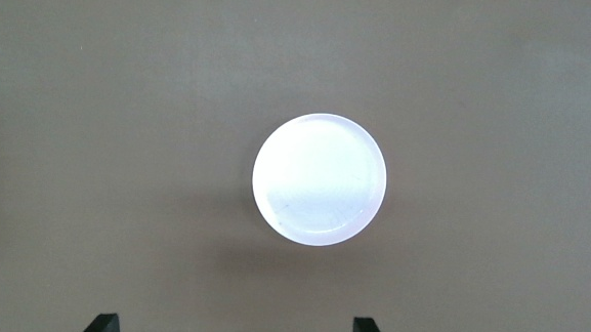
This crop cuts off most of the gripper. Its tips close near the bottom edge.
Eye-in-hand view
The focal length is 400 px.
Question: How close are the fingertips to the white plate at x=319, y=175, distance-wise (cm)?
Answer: Approximately 41.0 centimeters

